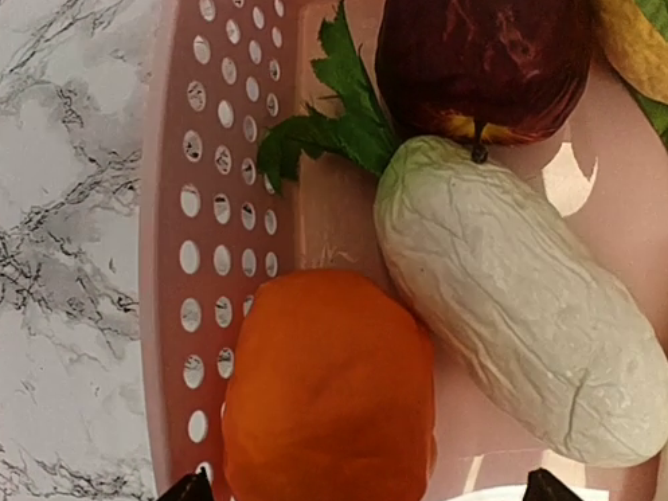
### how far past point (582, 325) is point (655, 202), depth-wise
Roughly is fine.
That's about 4 centimeters.

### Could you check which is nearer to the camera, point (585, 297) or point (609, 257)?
Point (585, 297) is closest.

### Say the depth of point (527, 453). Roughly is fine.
15 centimeters, roughly.

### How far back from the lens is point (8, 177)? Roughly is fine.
The camera is 24 centimeters from point (8, 177).

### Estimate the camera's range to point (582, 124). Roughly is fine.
Estimated at 15 centimeters.

